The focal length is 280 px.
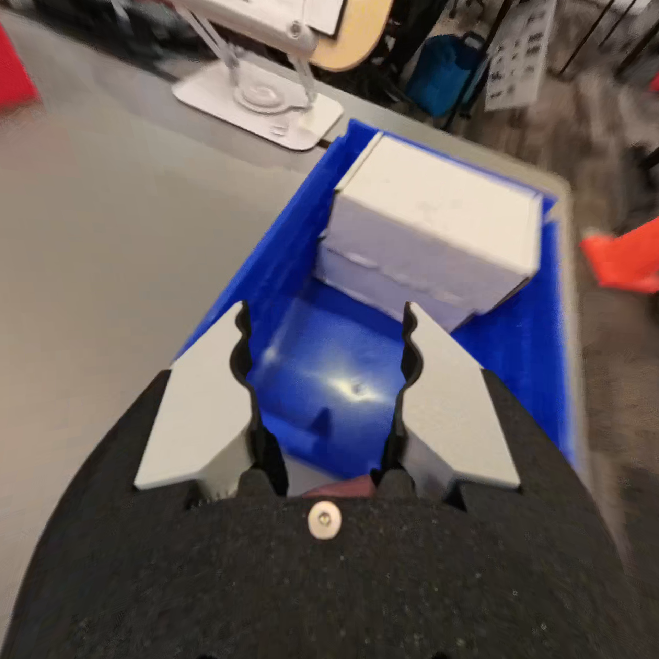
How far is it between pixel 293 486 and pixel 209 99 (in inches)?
20.86

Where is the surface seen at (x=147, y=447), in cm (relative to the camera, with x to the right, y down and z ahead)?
(-4.3, 2.8, 6.6)

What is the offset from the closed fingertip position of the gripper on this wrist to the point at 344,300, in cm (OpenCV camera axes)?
(1.7, -1.6, 14.2)

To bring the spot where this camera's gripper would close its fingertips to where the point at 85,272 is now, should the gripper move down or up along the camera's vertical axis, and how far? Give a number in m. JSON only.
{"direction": "up", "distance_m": 0.039}

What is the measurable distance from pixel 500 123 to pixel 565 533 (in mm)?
2618

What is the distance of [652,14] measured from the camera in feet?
10.69

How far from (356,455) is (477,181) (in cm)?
25.9

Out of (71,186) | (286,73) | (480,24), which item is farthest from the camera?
(480,24)

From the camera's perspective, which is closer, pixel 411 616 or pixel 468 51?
pixel 411 616

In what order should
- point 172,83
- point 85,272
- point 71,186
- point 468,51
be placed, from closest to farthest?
point 85,272 → point 71,186 → point 172,83 → point 468,51

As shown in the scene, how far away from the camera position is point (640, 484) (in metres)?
0.90

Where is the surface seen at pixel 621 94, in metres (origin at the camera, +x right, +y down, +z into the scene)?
(2.666, -2.146, 2.525)

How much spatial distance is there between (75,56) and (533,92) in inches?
85.86

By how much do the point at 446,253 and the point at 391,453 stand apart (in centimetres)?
16.1

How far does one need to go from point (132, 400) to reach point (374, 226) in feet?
0.78

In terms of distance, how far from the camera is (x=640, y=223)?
160.5 cm

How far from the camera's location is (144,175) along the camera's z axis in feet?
1.09

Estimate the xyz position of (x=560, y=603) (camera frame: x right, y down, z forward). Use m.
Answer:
(0.034, 0.040, 0.041)

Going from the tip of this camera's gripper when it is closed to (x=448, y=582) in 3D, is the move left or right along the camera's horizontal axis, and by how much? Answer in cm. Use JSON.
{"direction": "right", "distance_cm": 1.9}

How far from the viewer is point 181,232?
30.4cm

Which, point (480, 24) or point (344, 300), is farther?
point (480, 24)

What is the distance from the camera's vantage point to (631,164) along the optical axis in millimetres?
1931

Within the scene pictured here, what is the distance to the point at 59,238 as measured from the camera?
0.28m

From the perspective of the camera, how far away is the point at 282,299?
252mm

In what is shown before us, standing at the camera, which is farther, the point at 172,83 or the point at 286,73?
the point at 286,73

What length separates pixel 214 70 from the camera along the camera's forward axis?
45.1cm

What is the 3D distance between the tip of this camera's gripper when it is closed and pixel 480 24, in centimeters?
414.2
